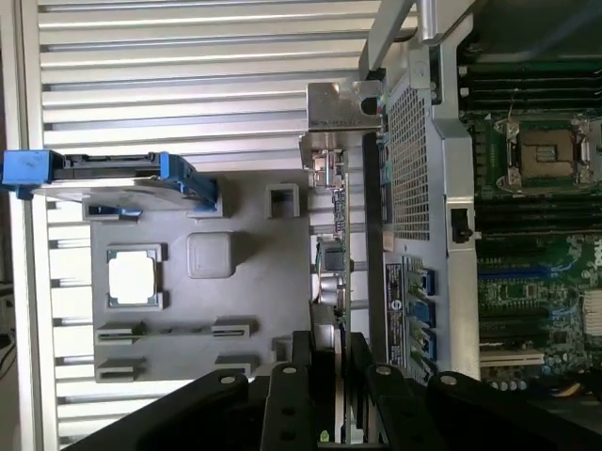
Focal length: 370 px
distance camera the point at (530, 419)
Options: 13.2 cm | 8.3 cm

8.3 cm

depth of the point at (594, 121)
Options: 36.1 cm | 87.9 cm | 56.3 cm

36.1 cm

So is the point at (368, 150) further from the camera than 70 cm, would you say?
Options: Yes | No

No

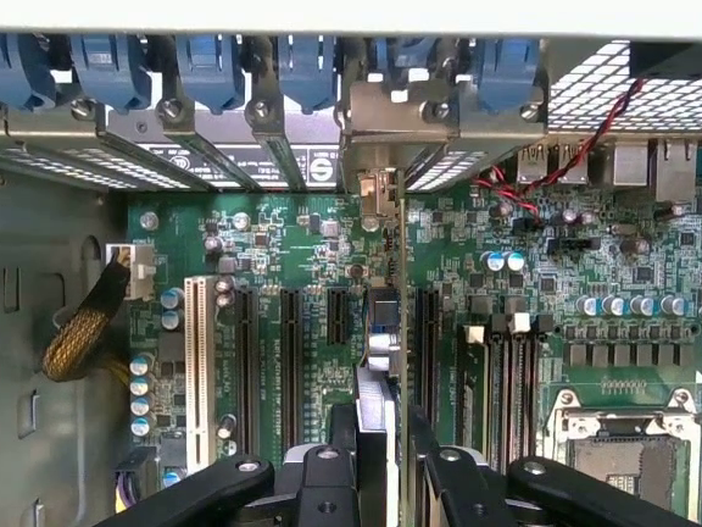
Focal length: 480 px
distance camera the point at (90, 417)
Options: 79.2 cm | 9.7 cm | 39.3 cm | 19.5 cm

19.5 cm

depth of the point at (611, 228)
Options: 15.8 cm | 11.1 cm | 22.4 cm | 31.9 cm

22.4 cm

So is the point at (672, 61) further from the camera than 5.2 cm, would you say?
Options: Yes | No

Yes

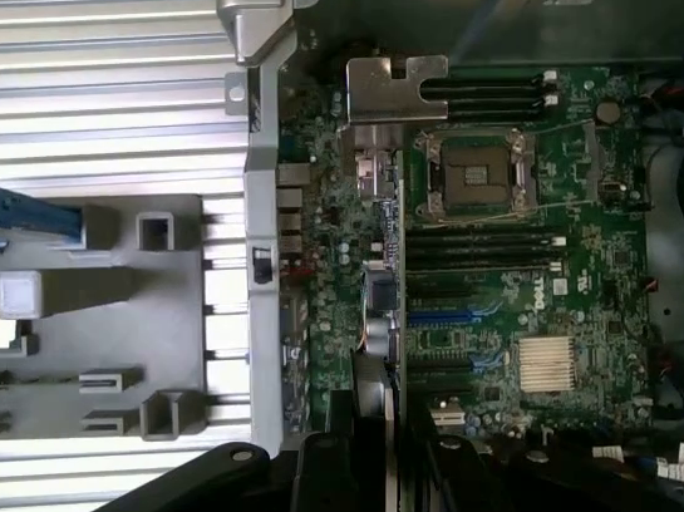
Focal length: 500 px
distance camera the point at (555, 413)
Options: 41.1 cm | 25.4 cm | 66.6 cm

41.1 cm

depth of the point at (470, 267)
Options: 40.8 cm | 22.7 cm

40.8 cm

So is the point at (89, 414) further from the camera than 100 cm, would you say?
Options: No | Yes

No

